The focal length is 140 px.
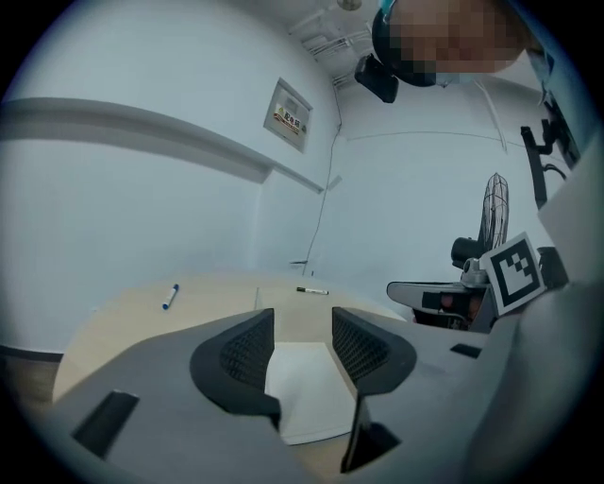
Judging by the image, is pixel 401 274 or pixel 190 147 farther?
pixel 401 274

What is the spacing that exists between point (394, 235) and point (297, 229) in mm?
931

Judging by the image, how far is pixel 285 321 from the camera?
1.283 feet

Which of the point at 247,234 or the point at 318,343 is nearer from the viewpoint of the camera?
the point at 318,343

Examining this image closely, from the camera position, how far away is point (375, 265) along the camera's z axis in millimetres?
1304

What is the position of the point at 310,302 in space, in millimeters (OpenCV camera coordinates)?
(34, 251, 544)

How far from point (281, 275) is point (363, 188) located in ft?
4.009

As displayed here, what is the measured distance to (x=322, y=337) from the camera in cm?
34.3

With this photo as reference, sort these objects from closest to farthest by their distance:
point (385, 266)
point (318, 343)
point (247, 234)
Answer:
point (318, 343) < point (247, 234) < point (385, 266)

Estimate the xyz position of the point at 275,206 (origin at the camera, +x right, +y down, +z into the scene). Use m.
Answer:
(-0.226, -0.273, 1.147)

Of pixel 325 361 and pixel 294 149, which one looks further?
pixel 294 149

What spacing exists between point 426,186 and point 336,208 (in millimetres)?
940

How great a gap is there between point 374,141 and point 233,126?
1423 mm

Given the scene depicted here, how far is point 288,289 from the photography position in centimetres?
63.1

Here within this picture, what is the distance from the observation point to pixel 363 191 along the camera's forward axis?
4.570 feet

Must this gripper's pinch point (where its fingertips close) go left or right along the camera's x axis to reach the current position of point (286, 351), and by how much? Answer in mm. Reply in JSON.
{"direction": "left", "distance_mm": 44}

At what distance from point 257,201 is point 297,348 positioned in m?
1.058

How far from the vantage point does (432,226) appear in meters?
0.989

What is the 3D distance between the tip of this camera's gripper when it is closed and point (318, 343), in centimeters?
29.4

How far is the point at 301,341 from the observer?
31.4cm

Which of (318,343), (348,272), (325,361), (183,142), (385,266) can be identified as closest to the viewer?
(325,361)

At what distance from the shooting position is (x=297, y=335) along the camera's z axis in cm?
33.9

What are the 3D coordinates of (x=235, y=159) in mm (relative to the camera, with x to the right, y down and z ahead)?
(-480, -575, 887)

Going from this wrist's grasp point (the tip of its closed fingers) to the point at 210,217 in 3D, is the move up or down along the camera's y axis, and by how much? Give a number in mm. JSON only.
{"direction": "up", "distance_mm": 197}

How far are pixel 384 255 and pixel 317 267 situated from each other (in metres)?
0.783

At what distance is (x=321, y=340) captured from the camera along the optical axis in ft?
1.071

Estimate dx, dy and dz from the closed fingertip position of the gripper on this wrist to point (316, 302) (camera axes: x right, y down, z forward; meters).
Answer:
(0.049, 0.202, 0.432)
